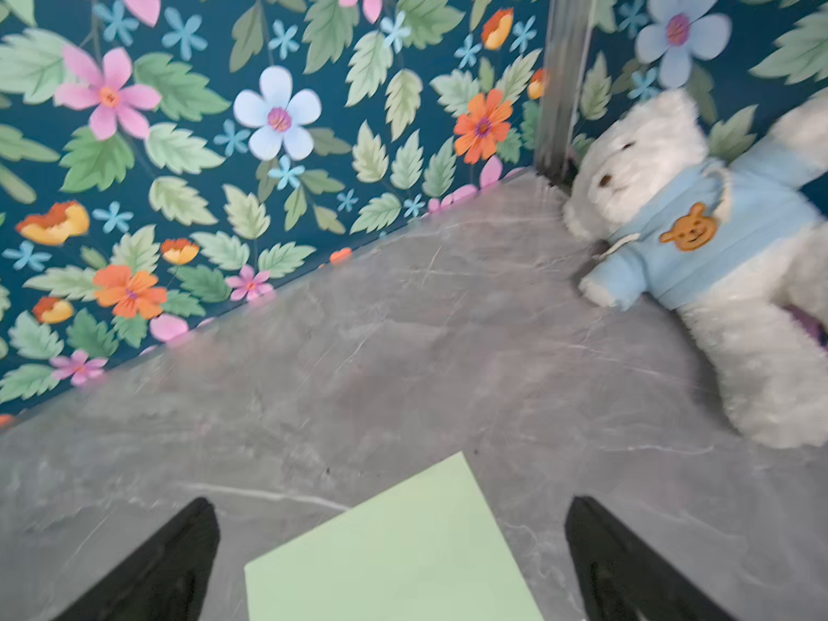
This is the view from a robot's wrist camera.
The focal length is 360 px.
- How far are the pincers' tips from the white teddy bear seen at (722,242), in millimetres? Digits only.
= 371
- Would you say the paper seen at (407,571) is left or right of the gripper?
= right
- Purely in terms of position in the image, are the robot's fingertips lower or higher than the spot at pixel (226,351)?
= lower
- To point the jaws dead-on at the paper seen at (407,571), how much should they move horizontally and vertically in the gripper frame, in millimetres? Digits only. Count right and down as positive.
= 18, 214
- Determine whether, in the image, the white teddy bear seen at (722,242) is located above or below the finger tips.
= above
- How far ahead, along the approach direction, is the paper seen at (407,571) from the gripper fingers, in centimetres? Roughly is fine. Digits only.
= 11
